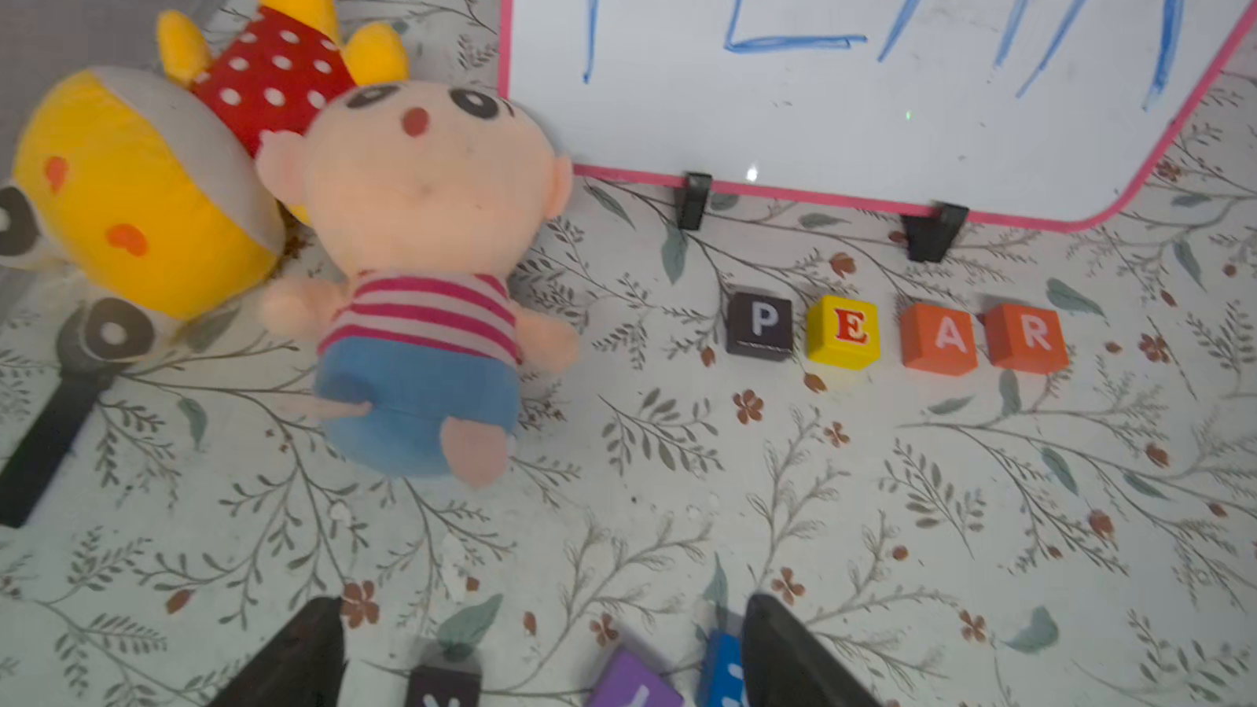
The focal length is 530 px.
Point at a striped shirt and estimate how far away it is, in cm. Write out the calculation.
Pixel: (442, 311)
Edge pixels: (338, 310), (514, 321)
Size in pixels = sqrt((514 - 338)^2 + (321 - 310)^2) = 176 px
Actual size ≈ 7.2 cm
Depth = focal length * actual size / size in pixels = 530 * 7.2 / 176 = 21.7 cm
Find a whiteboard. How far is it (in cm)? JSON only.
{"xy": [892, 32], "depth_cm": 26.0}
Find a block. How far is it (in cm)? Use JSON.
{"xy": [635, 705], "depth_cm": 20.9}
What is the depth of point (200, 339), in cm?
27.6
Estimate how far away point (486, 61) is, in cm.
36.5
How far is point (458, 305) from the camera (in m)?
0.212
